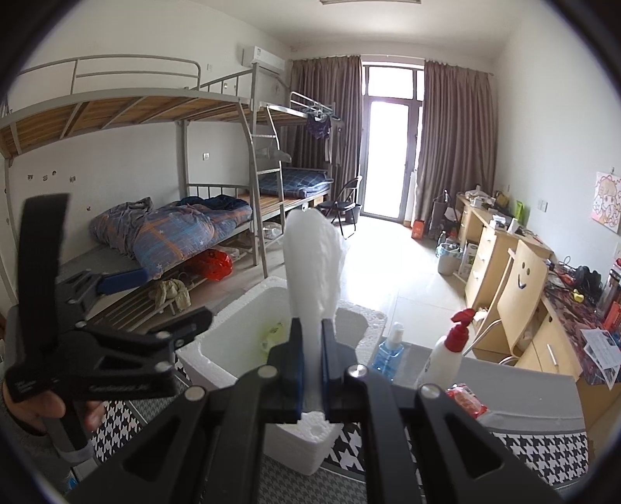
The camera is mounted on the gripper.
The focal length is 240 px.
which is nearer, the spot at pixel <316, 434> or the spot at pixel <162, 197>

the spot at pixel <316, 434>

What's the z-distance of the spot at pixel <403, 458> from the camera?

4cm

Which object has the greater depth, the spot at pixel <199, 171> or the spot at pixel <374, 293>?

the spot at pixel <199, 171>

